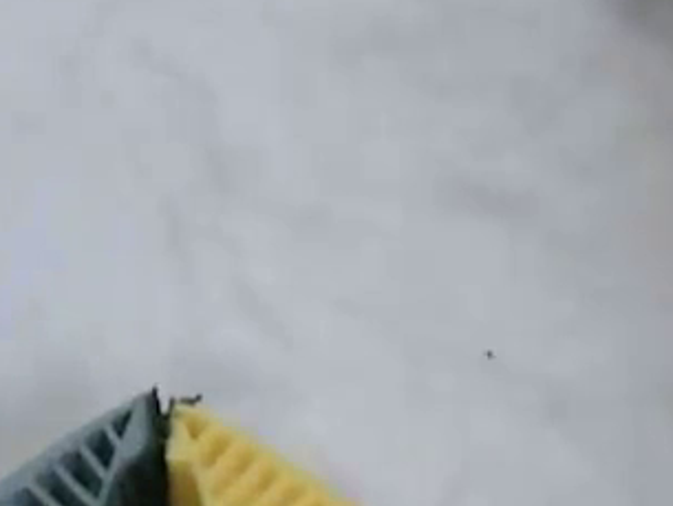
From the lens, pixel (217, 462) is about 115 mm away.
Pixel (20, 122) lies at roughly 176 mm from the camera.
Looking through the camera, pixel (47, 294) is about 167 mm away.
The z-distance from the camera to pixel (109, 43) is 178 mm.
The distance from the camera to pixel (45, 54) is 179 mm.
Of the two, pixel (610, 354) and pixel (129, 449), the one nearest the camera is pixel (129, 449).
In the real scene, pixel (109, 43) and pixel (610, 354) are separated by 100 mm, point to point.
